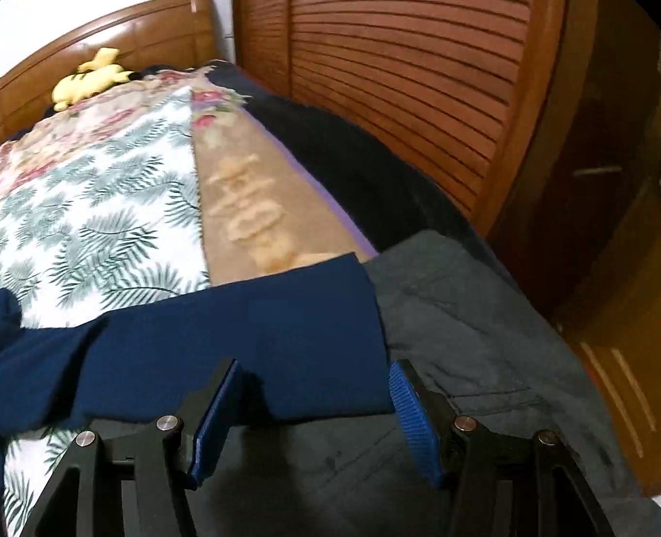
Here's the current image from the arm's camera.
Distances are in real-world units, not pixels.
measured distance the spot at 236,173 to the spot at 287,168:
0.077 m
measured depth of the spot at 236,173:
0.414 m
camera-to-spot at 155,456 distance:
0.056 m
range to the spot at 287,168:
0.409 m
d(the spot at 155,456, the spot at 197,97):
0.921 m
